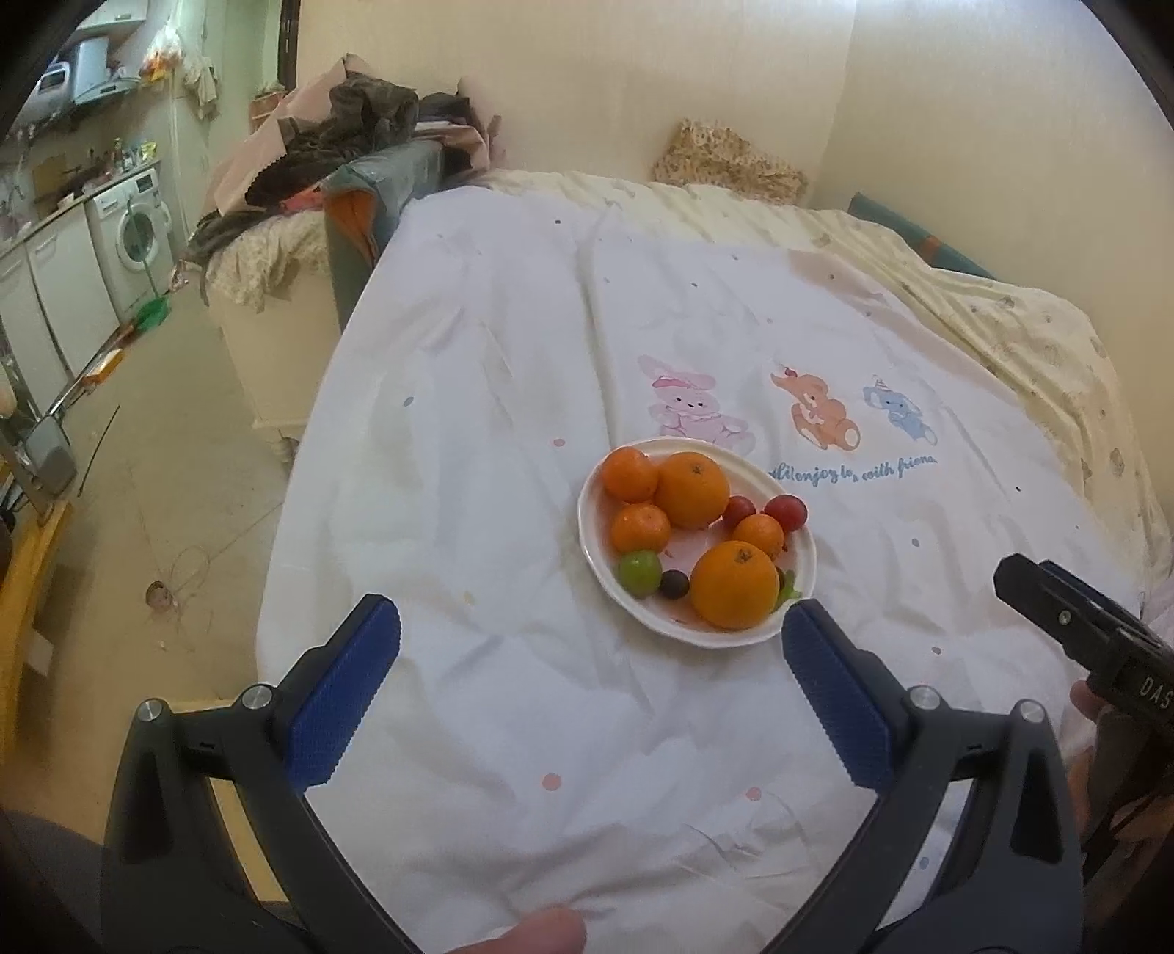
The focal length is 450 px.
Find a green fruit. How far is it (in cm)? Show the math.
Pixel: (637, 571)
Endpoints: (616, 574), (661, 574)
Apparent span = 661 − 616 = 45 px
True span ≈ 3.1 cm
Depth = focal length × true span ÷ apparent span = 450 × 3.1 ÷ 45 = 31.0 cm
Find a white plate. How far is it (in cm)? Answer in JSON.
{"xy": [674, 617], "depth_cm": 29.9}
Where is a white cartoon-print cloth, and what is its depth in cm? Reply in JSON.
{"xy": [540, 750], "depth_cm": 21.4}
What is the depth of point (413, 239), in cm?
44.9
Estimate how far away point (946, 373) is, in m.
0.628
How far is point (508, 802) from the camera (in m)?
0.184
